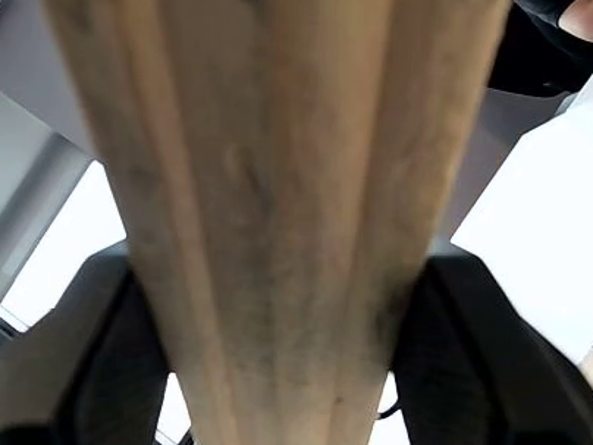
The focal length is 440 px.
Quick one: depth of the point at (350, 406)?
Answer: I'd estimate 8.8 centimetres.
How far is the point at (197, 287) from where the picture was taken?
Answer: Roughly 6.8 centimetres from the viewpoint.
what is distance between the point at (438, 359) and the point at (350, 406)
Answer: Somewhere around 2.9 centimetres.
Work out how far the point at (325, 360) is from the camera's viewpoint.
Answer: Looks like 7.8 centimetres.
What's the camera depth reading for the point at (301, 366)?
Answer: Roughly 7.8 centimetres.
